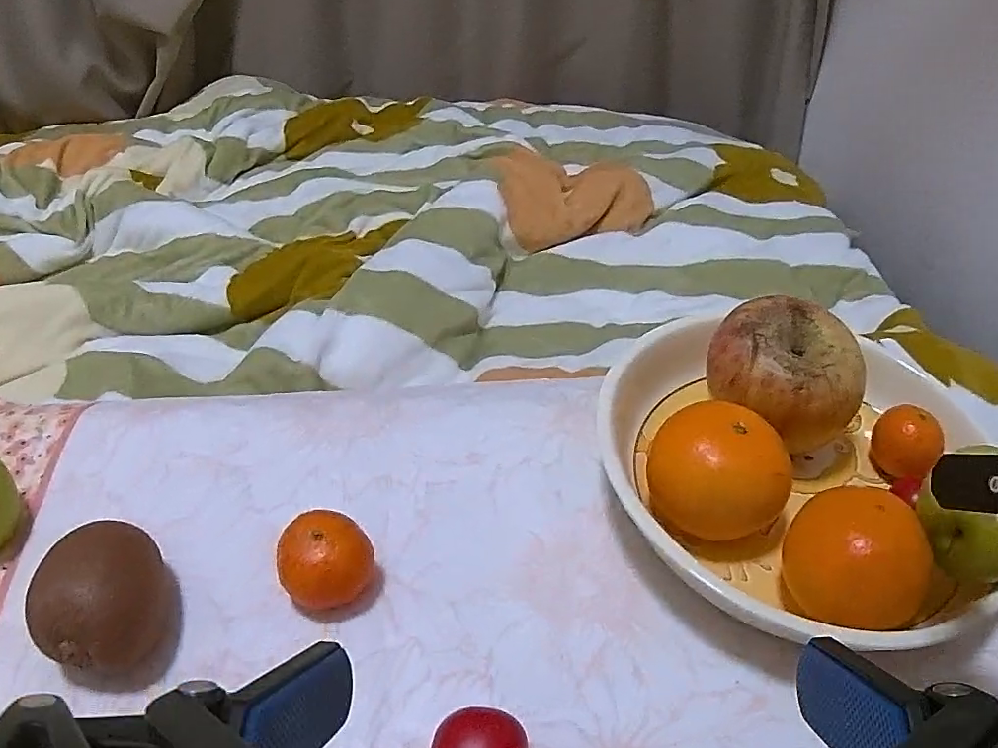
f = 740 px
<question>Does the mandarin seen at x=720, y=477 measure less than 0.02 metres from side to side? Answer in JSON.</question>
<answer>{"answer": false}</answer>
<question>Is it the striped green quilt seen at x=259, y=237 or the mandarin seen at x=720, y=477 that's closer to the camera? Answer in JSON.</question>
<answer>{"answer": "mandarin"}</answer>
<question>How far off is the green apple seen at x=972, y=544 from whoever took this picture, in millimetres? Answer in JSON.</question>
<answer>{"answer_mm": 251}</answer>
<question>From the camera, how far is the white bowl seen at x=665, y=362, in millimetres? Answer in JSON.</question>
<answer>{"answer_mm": 348}</answer>
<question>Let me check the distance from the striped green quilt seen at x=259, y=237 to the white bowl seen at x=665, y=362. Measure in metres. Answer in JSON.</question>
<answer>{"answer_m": 0.621}</answer>
